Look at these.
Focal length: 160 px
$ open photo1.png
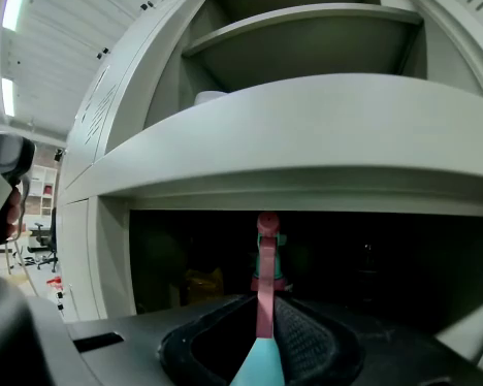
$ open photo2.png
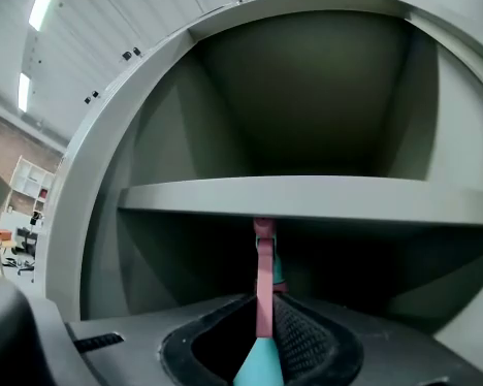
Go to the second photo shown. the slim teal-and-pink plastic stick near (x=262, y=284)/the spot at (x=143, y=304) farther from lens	The spot at (x=143, y=304)
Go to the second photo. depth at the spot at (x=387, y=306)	14.9cm
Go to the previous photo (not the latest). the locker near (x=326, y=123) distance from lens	3.5cm
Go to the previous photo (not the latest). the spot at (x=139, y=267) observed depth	11.6cm
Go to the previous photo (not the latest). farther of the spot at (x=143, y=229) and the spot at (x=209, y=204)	The spot at (x=143, y=229)
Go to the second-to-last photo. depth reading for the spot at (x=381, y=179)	3.2cm
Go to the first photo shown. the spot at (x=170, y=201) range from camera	8.6cm
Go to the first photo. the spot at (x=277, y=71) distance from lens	22.5cm
